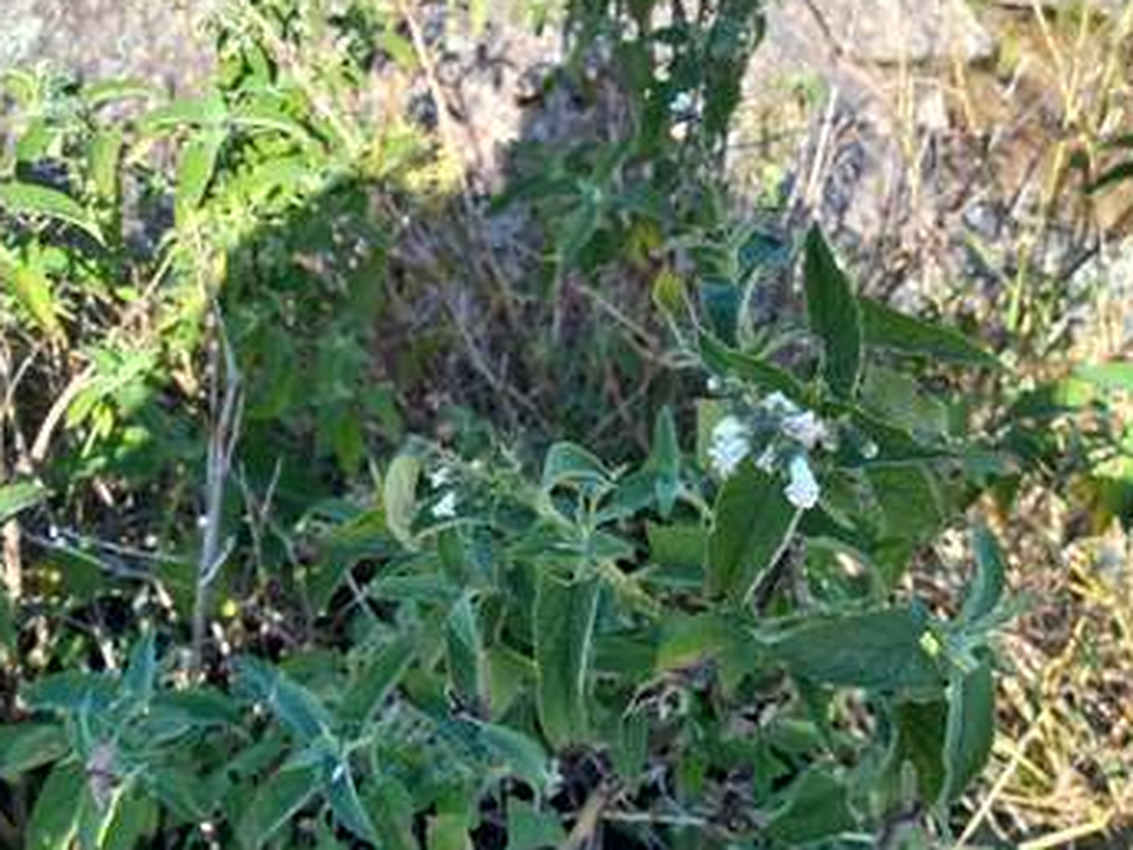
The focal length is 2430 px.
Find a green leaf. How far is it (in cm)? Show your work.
Position in the image: (564, 657)
Edges: (561, 746), (564, 581)
Size in pixels = √((564 - 561)² + (746 - 581)²) = 165 px
Actual size ≈ 8.5 cm
Depth = focal length × actual size / size in pixels = 2430 × 8.5 / 165 = 125.2 cm
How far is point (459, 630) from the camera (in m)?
1.307
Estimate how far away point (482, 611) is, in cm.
132.7
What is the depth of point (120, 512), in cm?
181.0
